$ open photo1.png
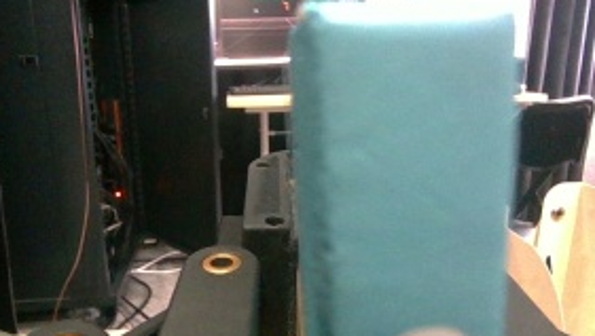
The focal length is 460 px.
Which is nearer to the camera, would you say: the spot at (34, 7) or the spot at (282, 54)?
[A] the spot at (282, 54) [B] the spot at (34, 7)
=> B
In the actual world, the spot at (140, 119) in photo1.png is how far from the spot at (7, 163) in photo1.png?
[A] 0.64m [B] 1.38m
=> A
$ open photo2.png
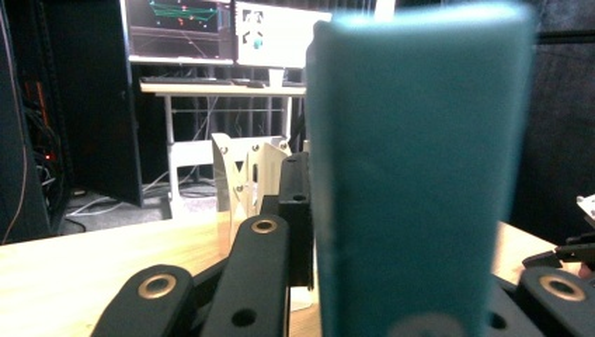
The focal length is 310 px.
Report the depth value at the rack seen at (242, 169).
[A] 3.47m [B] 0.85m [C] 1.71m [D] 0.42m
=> D
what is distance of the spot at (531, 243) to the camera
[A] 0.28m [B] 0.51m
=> B
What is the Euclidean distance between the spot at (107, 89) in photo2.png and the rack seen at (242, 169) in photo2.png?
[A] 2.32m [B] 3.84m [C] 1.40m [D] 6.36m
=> C
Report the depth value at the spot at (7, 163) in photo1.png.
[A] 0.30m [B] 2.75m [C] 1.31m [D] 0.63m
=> C
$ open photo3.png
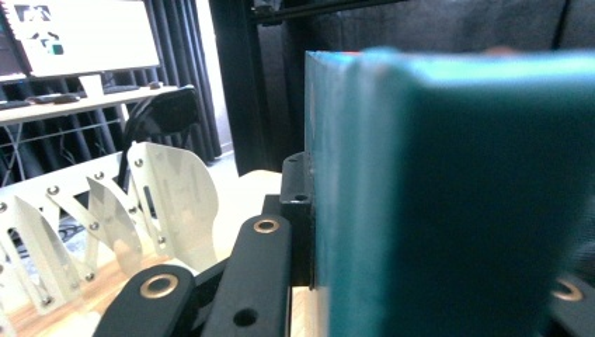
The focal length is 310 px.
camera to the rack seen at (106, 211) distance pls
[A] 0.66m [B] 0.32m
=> B
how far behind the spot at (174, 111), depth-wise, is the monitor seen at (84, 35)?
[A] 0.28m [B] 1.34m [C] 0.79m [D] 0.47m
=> D
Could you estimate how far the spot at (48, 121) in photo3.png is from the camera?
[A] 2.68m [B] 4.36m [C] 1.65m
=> C
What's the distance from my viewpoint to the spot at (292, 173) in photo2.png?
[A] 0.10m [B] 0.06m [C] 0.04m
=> A
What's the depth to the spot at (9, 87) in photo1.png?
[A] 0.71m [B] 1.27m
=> B
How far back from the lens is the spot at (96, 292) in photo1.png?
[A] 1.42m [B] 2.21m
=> A
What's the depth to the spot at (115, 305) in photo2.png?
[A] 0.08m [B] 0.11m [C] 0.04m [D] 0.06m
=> D
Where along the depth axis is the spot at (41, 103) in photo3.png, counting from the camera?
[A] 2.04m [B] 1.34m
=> B
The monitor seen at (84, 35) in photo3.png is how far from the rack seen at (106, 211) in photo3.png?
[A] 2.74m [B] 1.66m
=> B
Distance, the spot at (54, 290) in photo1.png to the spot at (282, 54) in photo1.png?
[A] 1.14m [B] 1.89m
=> A
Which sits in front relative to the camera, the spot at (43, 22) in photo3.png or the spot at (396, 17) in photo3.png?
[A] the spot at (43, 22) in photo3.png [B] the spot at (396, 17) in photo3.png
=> B
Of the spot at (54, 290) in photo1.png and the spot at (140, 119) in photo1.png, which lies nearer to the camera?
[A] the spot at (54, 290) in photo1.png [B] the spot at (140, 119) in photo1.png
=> A
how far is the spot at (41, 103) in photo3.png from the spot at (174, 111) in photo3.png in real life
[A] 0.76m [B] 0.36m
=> A
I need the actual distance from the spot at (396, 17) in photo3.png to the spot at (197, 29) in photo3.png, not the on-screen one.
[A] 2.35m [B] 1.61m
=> B
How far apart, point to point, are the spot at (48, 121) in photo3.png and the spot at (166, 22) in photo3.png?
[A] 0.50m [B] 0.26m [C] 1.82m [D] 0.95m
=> D
